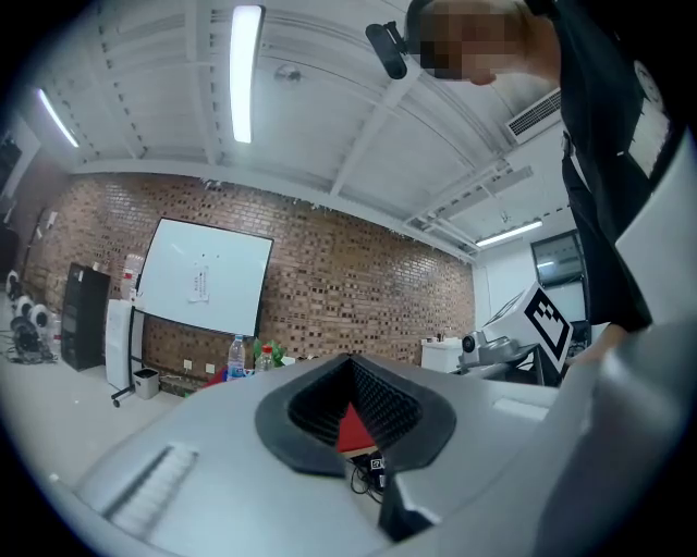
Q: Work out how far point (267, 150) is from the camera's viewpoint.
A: 170.1cm
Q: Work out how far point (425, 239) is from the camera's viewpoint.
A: 280.3cm
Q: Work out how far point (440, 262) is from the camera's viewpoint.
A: 294.7cm
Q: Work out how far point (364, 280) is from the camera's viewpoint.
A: 216.7cm
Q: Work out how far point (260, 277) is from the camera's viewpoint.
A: 137.8cm
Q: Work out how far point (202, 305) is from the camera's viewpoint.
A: 112.1cm
